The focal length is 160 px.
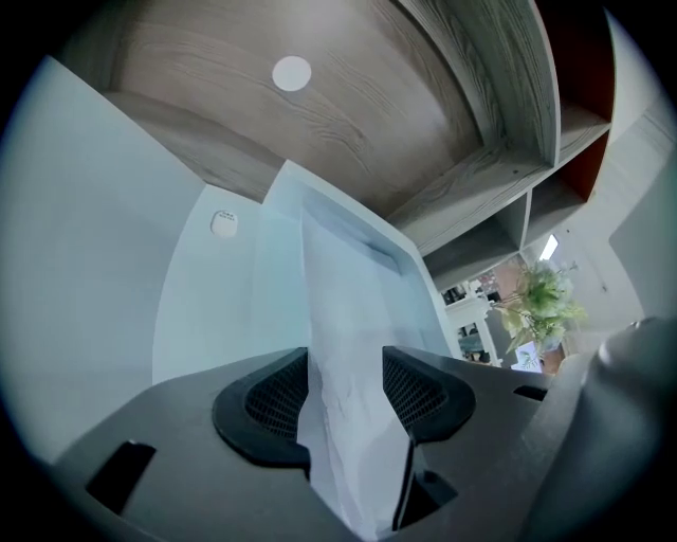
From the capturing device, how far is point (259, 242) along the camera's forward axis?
0.124 metres

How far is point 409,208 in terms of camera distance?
302mm

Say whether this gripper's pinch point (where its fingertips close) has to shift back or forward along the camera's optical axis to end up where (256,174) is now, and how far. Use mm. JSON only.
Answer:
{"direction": "forward", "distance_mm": 52}

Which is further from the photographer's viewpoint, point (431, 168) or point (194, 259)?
point (431, 168)

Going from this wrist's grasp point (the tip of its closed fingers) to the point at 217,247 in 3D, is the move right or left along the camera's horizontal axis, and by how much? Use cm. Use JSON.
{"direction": "left", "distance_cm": 9.9}

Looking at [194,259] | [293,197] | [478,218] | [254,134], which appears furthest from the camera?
[478,218]

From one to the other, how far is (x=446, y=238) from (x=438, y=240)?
0.048ft

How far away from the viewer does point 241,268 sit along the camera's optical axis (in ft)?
0.348

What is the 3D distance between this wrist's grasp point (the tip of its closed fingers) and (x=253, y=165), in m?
0.228

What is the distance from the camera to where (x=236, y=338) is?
0.094 m

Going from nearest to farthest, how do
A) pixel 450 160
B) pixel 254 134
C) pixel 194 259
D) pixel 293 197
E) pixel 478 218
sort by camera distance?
1. pixel 194 259
2. pixel 293 197
3. pixel 254 134
4. pixel 478 218
5. pixel 450 160

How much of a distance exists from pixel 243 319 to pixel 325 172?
25.4 cm

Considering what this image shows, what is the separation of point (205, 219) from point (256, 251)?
0.158ft

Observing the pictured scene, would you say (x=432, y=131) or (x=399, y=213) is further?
(x=399, y=213)

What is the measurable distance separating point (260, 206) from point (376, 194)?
0.750 ft

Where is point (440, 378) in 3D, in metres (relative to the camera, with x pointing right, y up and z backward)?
(0.037, -0.040, -0.048)

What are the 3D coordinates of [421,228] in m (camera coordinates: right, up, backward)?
(0.146, 0.080, -0.274)

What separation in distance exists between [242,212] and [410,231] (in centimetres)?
27.8

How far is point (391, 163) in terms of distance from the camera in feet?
0.789

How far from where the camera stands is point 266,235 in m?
0.131

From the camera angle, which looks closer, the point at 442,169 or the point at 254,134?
the point at 254,134

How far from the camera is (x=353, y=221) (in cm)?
16.4

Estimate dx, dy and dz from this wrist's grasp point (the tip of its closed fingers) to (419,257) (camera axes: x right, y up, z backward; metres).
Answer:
(0.116, 0.075, -0.133)

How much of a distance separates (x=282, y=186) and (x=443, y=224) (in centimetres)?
25.4

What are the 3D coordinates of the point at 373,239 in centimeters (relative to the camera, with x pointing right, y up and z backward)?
(3.7, 3.8, -18.7)

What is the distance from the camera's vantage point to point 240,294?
0.324ft

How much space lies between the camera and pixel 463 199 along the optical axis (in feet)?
0.719
